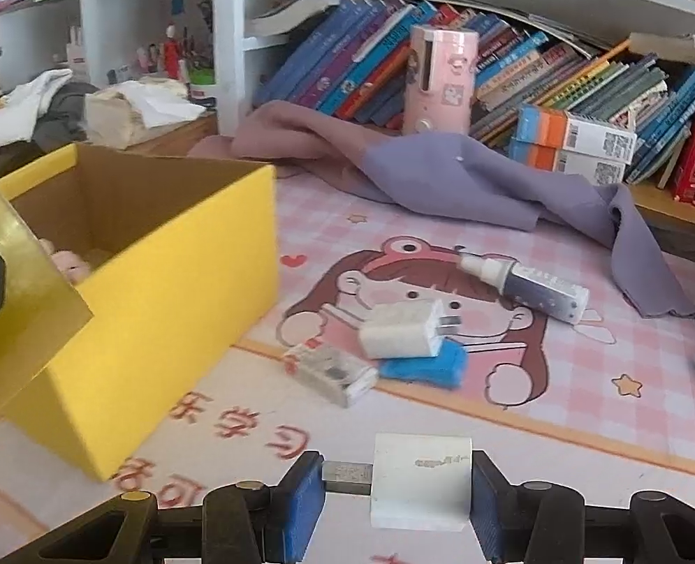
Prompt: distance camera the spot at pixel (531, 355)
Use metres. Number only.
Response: 0.377

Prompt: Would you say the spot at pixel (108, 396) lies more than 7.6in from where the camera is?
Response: yes

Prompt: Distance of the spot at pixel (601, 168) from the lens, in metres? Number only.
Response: 0.572

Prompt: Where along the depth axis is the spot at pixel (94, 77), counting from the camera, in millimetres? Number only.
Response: 924

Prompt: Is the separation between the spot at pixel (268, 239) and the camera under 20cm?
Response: no

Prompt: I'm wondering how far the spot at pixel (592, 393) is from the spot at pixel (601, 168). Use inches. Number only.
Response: 13.6

